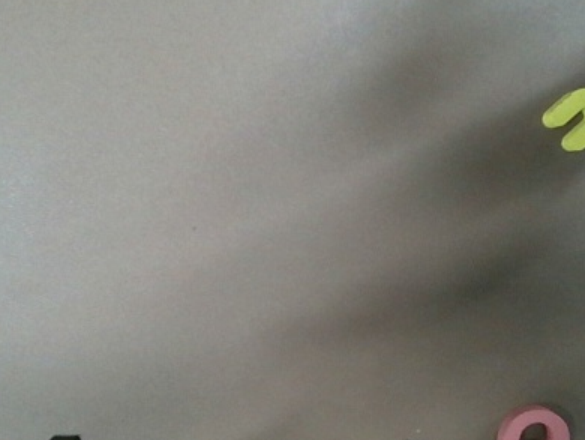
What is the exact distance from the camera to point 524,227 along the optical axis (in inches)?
10.84

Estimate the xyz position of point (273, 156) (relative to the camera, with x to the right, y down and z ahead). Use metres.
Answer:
(-0.009, -0.029, 0.269)

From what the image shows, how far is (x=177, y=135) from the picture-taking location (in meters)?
0.266

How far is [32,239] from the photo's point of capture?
0.266 m

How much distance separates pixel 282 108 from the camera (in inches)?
10.54

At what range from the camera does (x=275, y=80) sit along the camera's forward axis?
267 millimetres

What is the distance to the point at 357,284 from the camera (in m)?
0.274

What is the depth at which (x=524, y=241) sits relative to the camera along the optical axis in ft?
0.905

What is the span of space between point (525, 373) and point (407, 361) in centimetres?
5.8

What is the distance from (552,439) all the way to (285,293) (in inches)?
5.78

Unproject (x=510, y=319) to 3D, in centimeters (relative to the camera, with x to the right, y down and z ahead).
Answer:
(10.4, 4.8, 27.8)

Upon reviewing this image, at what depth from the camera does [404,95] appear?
0.885 ft

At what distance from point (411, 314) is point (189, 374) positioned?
109mm

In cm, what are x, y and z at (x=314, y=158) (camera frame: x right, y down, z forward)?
(1.0, -2.8, 27.0)

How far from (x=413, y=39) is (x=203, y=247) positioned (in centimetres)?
13.4

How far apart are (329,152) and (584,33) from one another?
0.421 feet

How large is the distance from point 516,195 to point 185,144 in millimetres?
156

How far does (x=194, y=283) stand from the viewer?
270 mm
